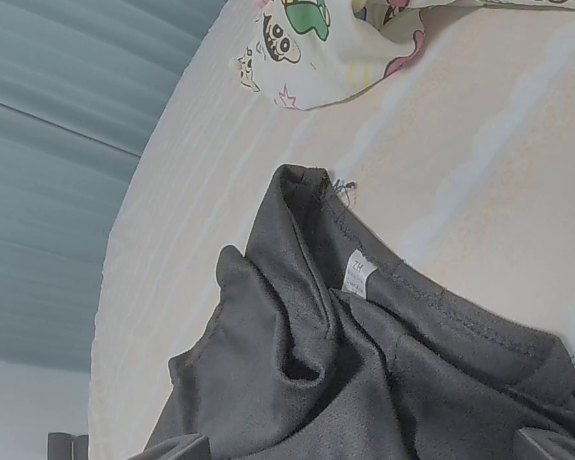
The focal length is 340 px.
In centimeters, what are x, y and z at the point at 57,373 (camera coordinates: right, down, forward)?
(-169.7, 95.6, 210.6)

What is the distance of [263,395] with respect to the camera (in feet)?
0.543

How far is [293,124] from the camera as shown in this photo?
283mm

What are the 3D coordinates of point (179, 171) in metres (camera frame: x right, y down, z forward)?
(-0.186, -0.102, 0.582)

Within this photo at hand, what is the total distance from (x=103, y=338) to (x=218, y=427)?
72.8 centimetres

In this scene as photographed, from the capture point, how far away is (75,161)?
1.519 metres

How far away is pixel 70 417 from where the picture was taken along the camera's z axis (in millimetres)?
1906

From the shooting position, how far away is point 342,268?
168 mm

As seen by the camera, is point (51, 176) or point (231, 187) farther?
point (51, 176)

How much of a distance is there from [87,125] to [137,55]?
383 mm

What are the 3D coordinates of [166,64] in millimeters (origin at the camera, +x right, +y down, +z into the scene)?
(-544, -725, 1418)

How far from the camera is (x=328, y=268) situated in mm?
175

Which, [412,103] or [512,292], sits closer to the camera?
[512,292]

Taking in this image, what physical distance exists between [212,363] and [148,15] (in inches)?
60.85

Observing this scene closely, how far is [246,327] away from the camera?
204mm

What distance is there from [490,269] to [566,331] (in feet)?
0.121

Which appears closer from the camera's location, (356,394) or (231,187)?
(356,394)

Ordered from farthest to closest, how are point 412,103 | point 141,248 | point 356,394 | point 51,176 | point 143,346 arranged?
point 51,176 → point 141,248 → point 143,346 → point 412,103 → point 356,394

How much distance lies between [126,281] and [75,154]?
1.135 m

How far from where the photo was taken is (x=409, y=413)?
0.105 meters

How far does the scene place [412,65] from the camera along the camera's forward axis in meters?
0.187

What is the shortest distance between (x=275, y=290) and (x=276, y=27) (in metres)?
0.198

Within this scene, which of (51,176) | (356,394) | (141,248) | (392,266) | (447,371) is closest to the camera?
(447,371)
